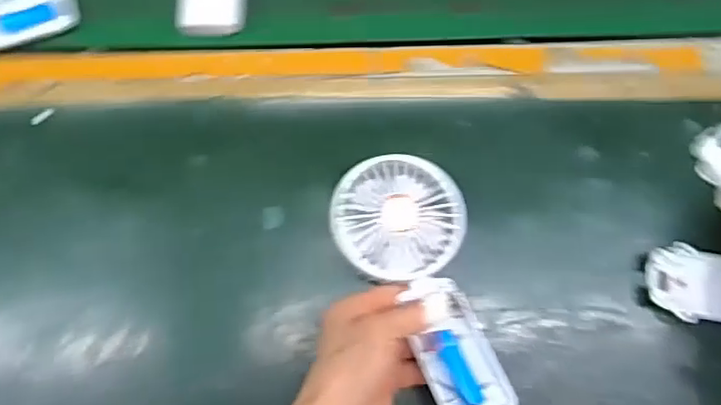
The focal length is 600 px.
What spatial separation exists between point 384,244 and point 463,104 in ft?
0.48

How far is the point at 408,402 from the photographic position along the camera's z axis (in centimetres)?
42.4

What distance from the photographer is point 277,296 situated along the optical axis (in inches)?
18.00

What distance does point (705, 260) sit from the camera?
1.497 feet

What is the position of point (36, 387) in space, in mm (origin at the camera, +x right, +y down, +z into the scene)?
(-217, 123, 413)

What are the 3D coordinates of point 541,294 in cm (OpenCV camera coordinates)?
(13.4, 6.7, 45.2)

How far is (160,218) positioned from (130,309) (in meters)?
0.07

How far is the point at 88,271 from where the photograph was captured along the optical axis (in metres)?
0.43

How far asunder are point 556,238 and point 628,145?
96 millimetres

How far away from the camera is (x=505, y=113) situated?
1.559ft

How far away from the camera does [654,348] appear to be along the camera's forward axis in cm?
44.3

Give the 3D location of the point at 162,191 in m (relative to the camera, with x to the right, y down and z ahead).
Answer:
(-0.146, -0.009, 0.445)

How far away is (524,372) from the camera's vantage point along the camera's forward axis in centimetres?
43.6

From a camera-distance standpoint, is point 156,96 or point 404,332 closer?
point 404,332

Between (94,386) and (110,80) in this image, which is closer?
(94,386)

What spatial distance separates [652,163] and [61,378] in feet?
1.51

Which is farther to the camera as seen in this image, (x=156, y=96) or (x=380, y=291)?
(x=156, y=96)

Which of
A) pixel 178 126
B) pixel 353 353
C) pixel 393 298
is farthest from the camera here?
pixel 178 126

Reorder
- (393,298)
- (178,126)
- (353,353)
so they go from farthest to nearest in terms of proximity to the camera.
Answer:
(178,126)
(393,298)
(353,353)

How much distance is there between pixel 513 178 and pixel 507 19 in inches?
8.38

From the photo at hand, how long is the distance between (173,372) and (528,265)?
267mm

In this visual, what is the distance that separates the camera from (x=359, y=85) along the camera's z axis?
18.91 inches

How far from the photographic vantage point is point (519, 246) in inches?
18.18
